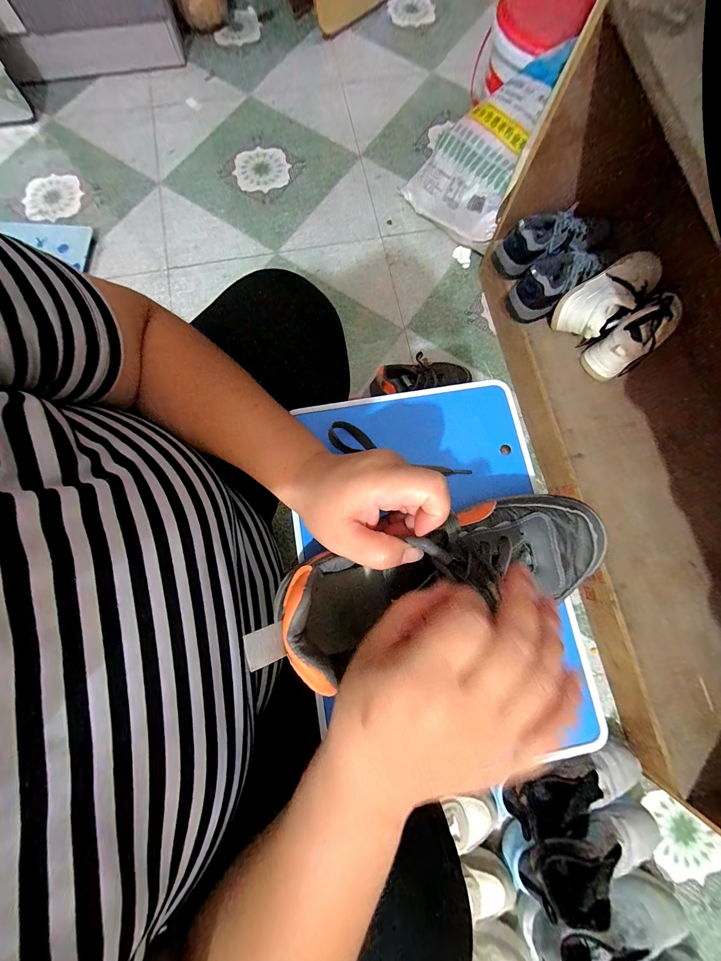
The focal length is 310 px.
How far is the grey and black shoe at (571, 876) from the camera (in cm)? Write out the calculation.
Opposite edges: (502, 842), (659, 842)
Real span parallel to the image plane ≈ 27.7 cm
Apparent span = 659 − 502 = 157 px
Distance from the camera = focal length × real span ÷ apparent span = 310 × 27.7 ÷ 157 = 54.7 cm
